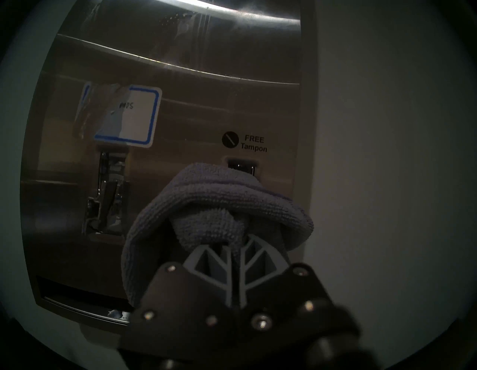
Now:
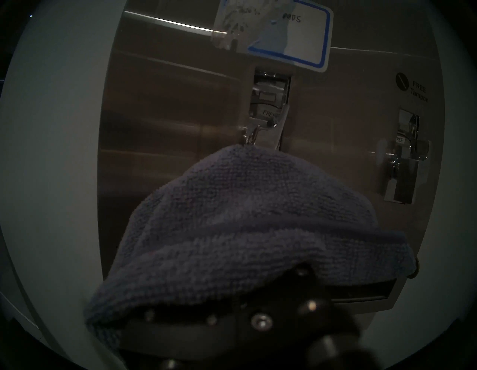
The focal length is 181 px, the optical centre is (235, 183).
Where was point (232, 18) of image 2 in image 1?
[85, 113]
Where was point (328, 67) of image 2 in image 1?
[153, 142]
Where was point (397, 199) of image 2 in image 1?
hidden
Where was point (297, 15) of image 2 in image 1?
[131, 102]
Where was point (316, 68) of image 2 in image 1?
[144, 145]
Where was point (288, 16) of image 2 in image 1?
[124, 104]
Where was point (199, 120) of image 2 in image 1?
[68, 190]
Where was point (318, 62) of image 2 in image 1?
[145, 139]
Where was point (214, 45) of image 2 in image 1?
[75, 137]
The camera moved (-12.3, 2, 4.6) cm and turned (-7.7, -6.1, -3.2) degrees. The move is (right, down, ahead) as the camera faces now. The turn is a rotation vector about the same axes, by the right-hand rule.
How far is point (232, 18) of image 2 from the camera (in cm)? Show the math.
Same point in image 1: (85, 113)
Lens distortion: too large to triangulate
Estimated depth ≈ 11.2 cm
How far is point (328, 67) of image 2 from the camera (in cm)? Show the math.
Same point in image 1: (153, 142)
Lens distortion: too large to triangulate
Estimated depth ≈ 11.9 cm
